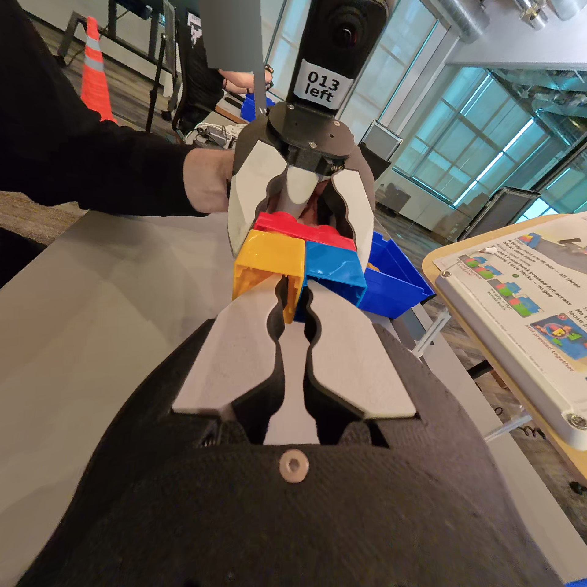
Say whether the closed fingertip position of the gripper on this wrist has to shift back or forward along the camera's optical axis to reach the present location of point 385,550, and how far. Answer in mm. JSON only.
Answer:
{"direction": "back", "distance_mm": 105}

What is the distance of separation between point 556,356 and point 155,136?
20.45 inches

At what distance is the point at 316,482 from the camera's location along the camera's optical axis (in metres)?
0.05

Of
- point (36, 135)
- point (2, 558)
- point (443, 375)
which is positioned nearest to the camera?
point (2, 558)

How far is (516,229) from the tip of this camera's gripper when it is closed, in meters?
0.41

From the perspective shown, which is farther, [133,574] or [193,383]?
[193,383]

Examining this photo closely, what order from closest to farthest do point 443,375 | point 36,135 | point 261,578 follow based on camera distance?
point 261,578, point 36,135, point 443,375

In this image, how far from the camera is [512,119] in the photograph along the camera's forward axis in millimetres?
4784

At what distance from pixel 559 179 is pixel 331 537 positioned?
651.4 cm

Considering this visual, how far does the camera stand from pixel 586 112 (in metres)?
3.60

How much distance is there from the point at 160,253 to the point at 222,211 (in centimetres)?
12.0

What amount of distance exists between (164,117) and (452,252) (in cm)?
399.1

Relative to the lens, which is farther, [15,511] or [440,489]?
[15,511]

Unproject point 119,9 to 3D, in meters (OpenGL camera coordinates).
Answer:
(-2.110, 3.450, -2.990)

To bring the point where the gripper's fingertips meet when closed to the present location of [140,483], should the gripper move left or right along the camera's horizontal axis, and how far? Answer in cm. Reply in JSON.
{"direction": "left", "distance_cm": 3.0}

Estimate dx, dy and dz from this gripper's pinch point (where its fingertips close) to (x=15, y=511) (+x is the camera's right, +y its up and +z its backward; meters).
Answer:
(-0.172, -0.142, -0.007)

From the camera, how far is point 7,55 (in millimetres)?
231

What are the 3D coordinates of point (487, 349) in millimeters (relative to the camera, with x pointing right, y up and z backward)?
(216, -63, -274)

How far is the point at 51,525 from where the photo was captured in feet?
0.51

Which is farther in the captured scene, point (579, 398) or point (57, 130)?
point (57, 130)

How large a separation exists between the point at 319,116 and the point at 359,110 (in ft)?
18.34

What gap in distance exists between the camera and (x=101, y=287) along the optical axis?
11.12 inches

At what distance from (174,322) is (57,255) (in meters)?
0.15

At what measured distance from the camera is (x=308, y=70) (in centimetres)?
17.4

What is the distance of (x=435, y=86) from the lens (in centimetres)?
420.3

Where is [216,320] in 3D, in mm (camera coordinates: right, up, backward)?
(-30, -10, -95)

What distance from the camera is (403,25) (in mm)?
3871
